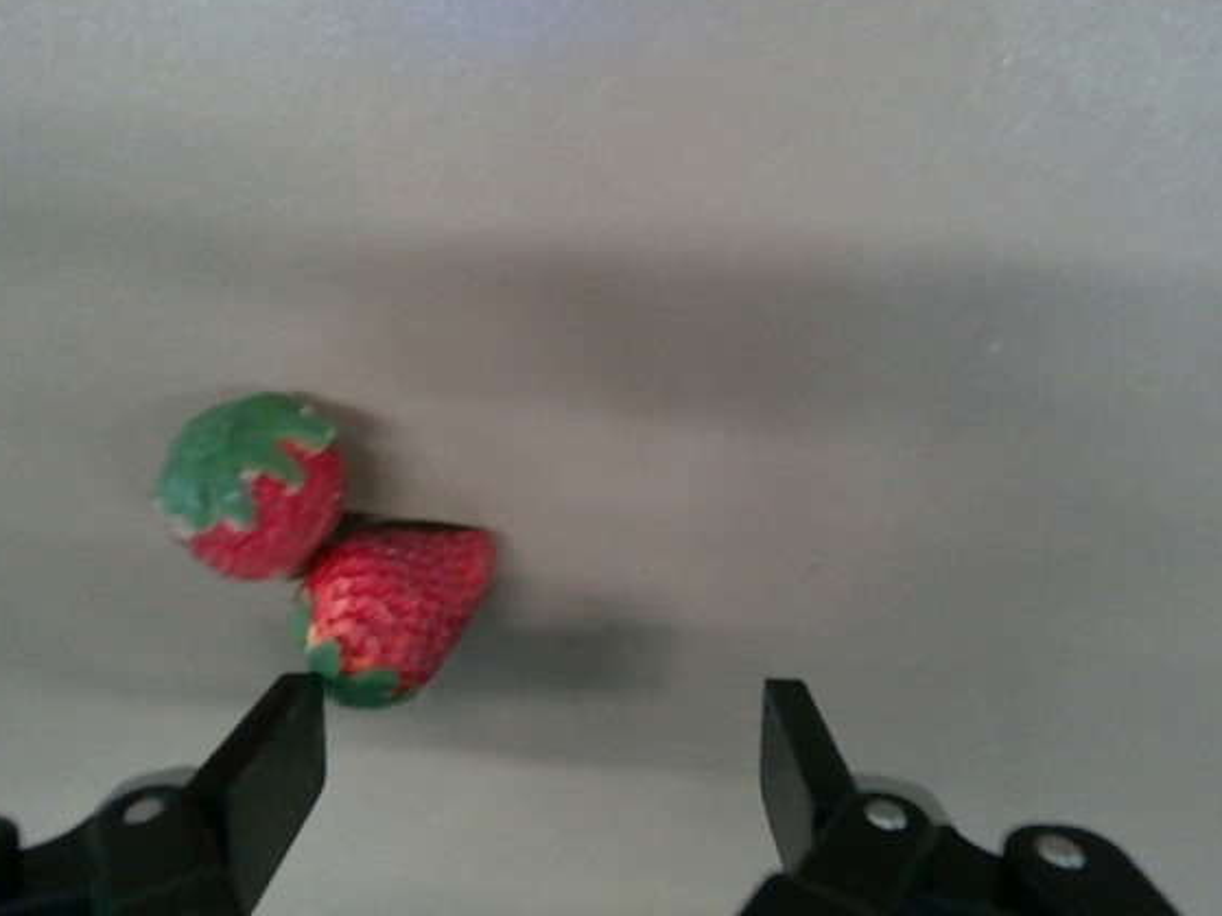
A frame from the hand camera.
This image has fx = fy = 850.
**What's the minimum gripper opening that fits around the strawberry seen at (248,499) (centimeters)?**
around 2.9 cm

